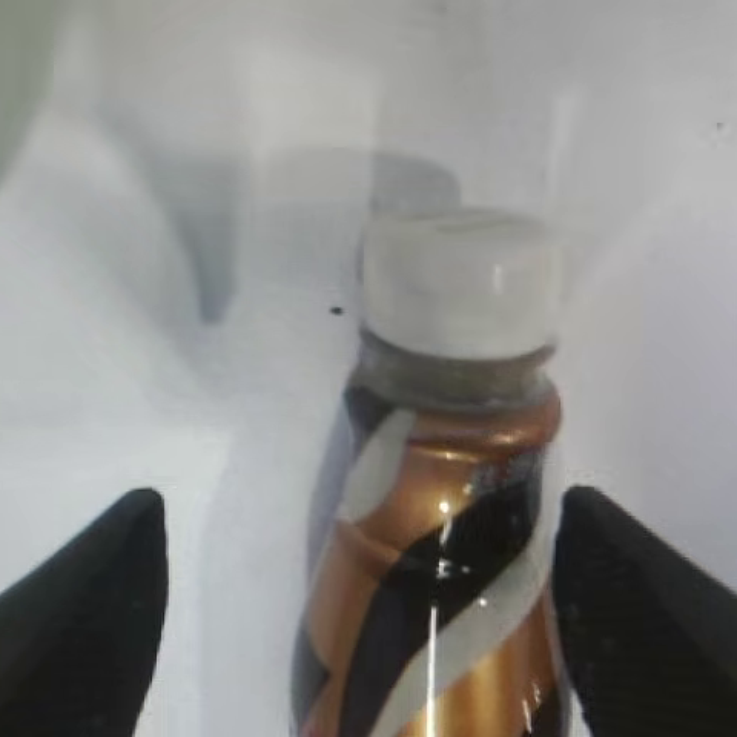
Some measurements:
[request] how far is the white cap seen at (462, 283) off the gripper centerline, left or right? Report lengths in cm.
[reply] My estimate is 1.4 centimetres right.
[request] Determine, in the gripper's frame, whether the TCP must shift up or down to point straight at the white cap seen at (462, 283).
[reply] Go up.
